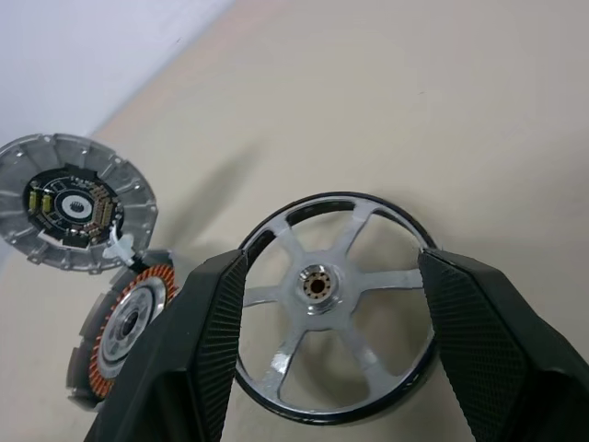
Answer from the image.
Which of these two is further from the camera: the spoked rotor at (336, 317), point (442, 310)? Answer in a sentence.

That's the spoked rotor at (336, 317).

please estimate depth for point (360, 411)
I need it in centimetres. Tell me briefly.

Looks like 11.3 centimetres.

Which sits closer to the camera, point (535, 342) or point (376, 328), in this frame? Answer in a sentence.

Point (535, 342) is the nearer one.

